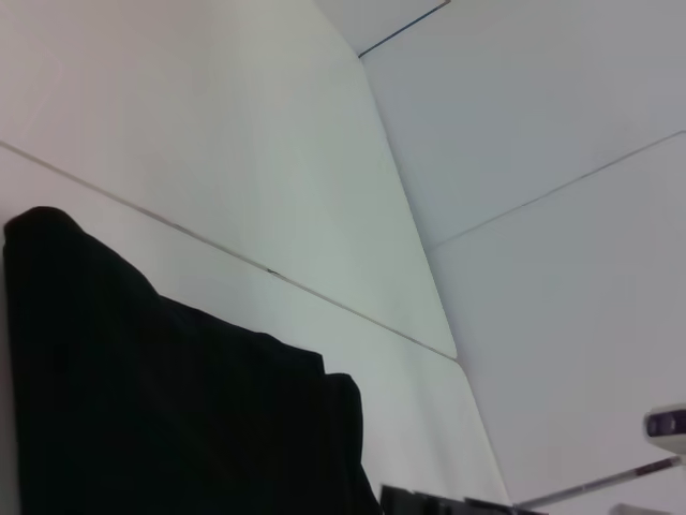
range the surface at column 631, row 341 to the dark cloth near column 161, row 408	63.4 cm
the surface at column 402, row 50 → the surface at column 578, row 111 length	32.2 cm
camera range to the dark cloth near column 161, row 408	34.5 cm
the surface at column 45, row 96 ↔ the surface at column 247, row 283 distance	18.4 cm
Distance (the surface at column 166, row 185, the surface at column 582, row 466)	61.3 cm
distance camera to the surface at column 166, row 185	44.5 cm
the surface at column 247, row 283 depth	48.3 cm
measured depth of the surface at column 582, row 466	79.0 cm
